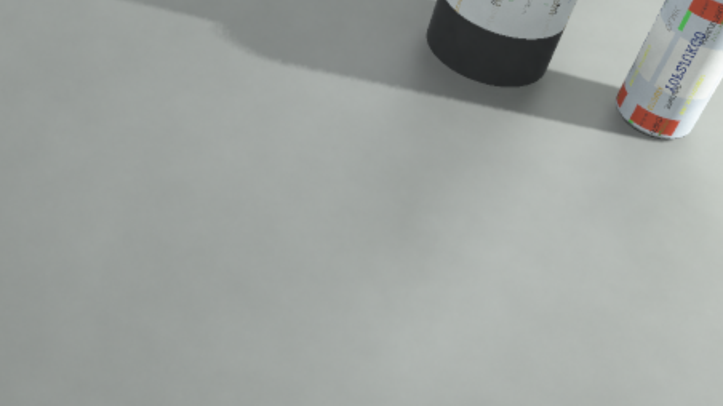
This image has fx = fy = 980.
[INFO] Euclidean point (539, 3)–the can at (699, 29): 9.6 centimeters
[INFO] the can at (699, 29) distance to camera: 60.1 centimeters
[INFO] point (667, 122) ↔ point (475, 74) distance: 12.7 centimeters
[INFO] point (475, 74) vs point (210, 296) nearer: Point (210, 296)
[INFO] point (667, 122) observed depth: 64.6 centimeters
[INFO] point (539, 3) depth (from camera): 62.0 centimeters
[INFO] depth reading for point (666, 19): 61.7 centimeters
